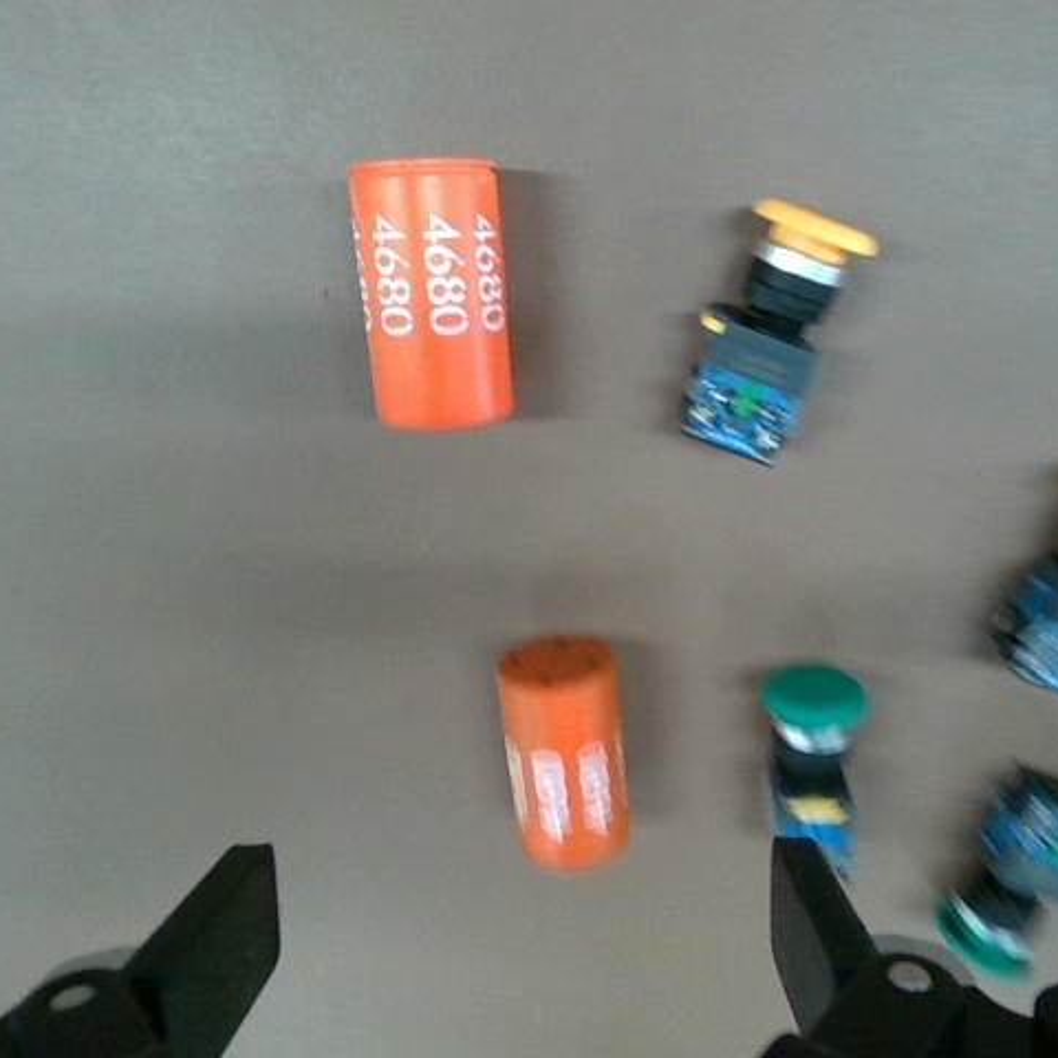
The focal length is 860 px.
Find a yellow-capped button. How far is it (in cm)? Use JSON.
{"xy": [807, 232], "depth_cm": 25.4}
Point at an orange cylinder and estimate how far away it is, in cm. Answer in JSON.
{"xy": [426, 219], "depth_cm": 25.7}
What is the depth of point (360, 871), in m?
0.40
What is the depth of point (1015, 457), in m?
0.30
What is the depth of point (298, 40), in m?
0.28
